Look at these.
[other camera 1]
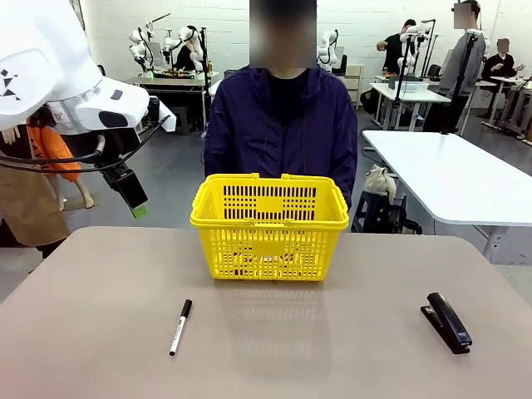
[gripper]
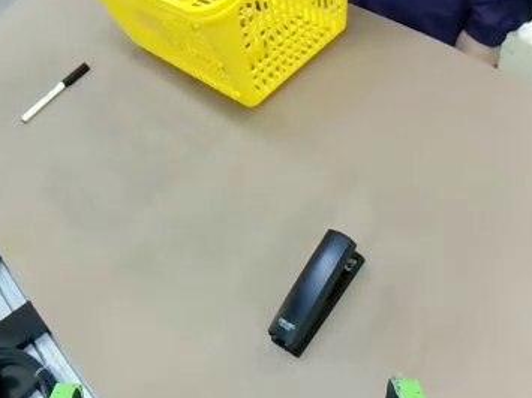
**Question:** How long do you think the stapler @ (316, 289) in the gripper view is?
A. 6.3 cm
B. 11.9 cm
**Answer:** B.

